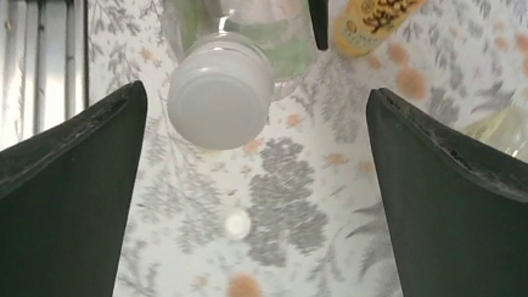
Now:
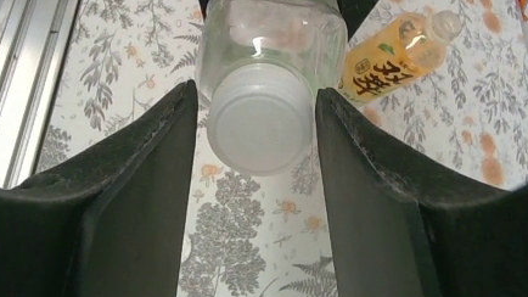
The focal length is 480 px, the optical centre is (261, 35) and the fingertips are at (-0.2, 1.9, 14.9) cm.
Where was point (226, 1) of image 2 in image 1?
out of view
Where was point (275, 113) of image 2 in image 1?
[226, 90]
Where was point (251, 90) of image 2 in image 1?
[198, 73]
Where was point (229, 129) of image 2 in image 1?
[187, 114]
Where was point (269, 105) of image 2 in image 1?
[218, 83]
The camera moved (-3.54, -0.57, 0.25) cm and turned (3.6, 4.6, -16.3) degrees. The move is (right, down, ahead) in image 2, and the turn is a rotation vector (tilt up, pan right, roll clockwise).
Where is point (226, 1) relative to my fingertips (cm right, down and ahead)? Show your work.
Same point in image 1: out of view, so can't triangulate
Estimated depth ≈ 18.4 cm
Right of the camera = (x - centre x) · depth / focal length = (226 - 261) · 18.4 / 480 = -1.3 cm
Down from the camera = (y - centre y) · depth / focal length = (1 - 35) · 18.4 / 480 = -1.3 cm
From the fingertips = (right, down, depth) - fingertips = (-1.3, -1.3, 18.4) - (-0.2, 1.9, 14.9) = (-1.1, -3.2, 3.5) cm
Between the fingers? no
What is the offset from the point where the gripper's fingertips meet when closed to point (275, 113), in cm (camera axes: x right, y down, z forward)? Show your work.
Same point in image 1: (226, 90)
Lens distortion: small
With the camera's turn undone = (226, 90) rotated by (-3.6, -4.6, 16.3) degrees = (168, 103)
Shift in x = 168 - 275 = -107 px
Pixels from centre = 168 - 261 = -93 px
Depth = (focal length · move right - pixels from centre · move ahead) / shift = (480 · (-3.54) - (-93) · 0.25) / (-107) = (-1699.2 - (-23.25)) / (-107) = -1675.95 / (-107) = 15.7 cm
Right of the camera = (x - centre x) · depth / focal length = (275 - 261) · 15.7 / 480 = 0.5 cm
Down from the camera = (y - centre y) · depth / focal length = (113 - 35) · 15.7 / 480 = 2.6 cm
From the fingertips = (right, down, depth) - fingertips = (0.5, 2.6, 15.7) - (-0.2, 1.9, 14.9) = (0.7, 0.7, 0.8) cm
Between the fingers? maybe
